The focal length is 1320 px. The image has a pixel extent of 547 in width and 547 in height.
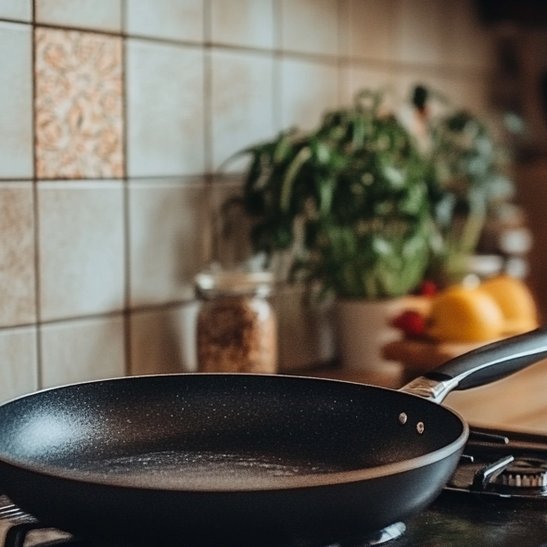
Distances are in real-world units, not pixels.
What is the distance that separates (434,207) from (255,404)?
0.68 metres

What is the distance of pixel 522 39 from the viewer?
7.07 feet

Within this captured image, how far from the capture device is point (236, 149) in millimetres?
1559

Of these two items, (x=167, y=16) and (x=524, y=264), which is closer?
(x=167, y=16)

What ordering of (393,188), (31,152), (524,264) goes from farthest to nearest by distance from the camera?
(524,264) → (393,188) → (31,152)

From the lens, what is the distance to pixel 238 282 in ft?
4.57

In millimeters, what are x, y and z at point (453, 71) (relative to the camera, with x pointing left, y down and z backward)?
(-273, -305, -2011)

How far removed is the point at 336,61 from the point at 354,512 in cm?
107

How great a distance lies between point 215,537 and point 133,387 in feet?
1.16

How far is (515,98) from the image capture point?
2.19 meters

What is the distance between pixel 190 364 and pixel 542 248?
0.79 metres

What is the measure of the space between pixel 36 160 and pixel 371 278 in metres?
0.51

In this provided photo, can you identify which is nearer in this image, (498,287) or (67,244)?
(67,244)

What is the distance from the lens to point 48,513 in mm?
779

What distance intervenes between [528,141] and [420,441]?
1.30 metres

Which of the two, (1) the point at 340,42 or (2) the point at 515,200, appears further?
(2) the point at 515,200

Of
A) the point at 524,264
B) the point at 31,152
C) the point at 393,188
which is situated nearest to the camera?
the point at 31,152

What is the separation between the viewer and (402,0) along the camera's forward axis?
1.86m

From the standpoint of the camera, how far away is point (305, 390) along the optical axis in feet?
3.55

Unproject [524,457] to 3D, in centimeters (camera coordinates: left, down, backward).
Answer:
(-22, 16, -113)

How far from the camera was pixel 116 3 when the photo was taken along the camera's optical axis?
136 centimetres

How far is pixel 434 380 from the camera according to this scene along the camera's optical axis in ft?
3.43

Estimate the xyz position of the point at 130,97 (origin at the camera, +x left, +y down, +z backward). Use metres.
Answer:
(0.15, -0.18, -1.39)
